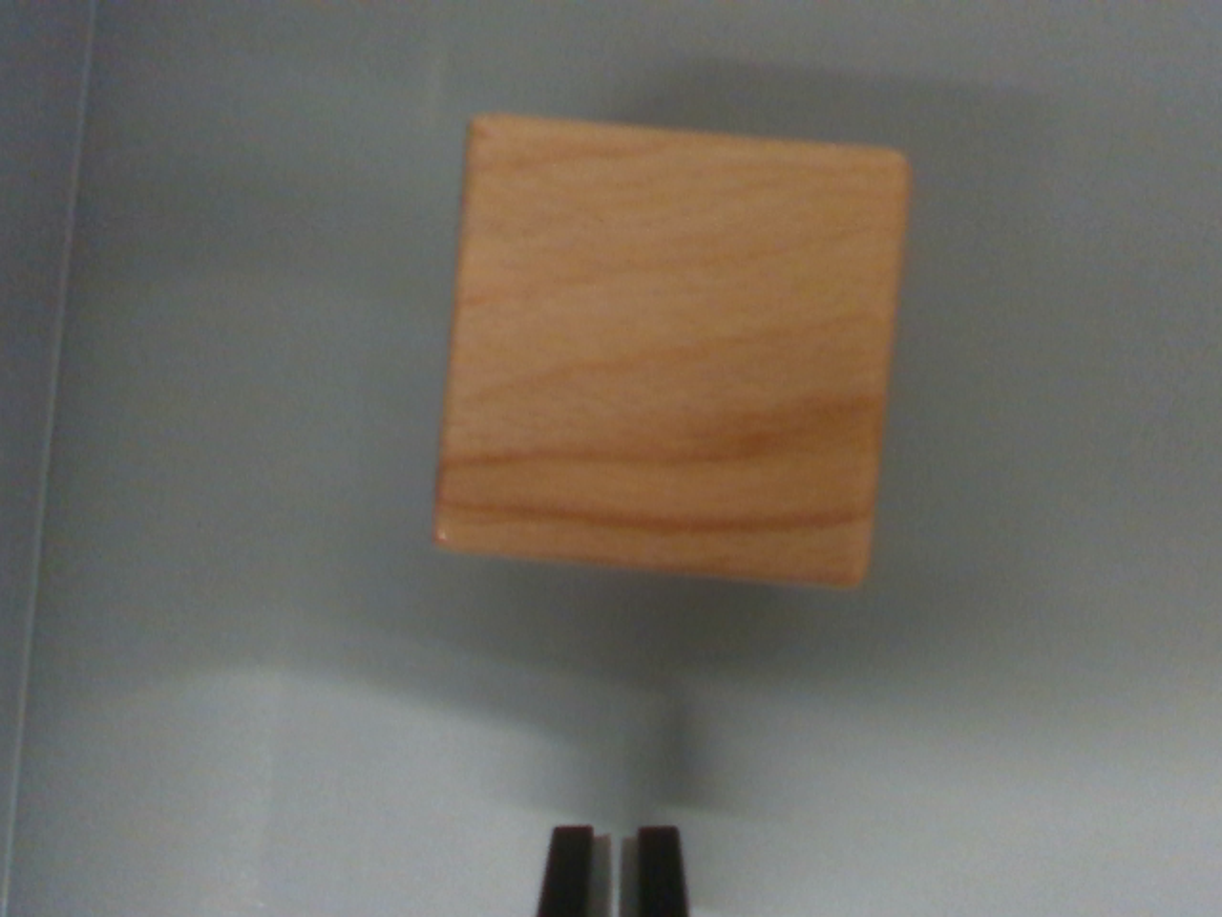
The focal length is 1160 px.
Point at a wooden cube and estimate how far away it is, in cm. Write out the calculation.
Location: (676, 295)
Opposite edges: (652, 567), (691, 133)
Size in the image = √((691 − 652)² + (567 − 133)²) = 436 px
Physical size ≈ 4.3 cm
Depth = focal length × physical size / size in the image = 1160 × 4.3 / 436 = 11.4 cm
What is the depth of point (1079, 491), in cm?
15.8
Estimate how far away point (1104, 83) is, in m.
0.15
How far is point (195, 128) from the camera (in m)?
0.16
